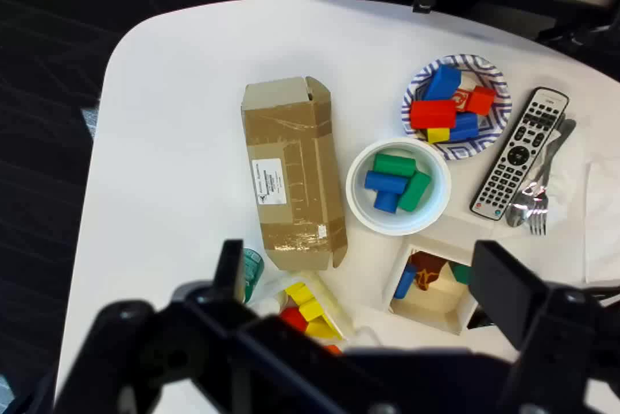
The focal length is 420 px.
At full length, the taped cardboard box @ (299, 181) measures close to 313 mm.
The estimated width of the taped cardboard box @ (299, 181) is 138 mm.
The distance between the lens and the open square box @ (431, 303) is 736 mm.
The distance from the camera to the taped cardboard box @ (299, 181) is 659 mm.
